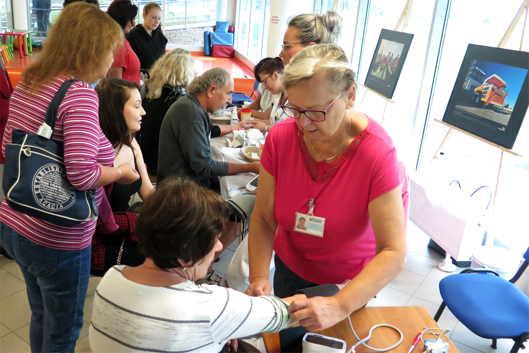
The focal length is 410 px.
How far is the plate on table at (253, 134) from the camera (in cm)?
339.8
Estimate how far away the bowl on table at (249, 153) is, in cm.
302.1
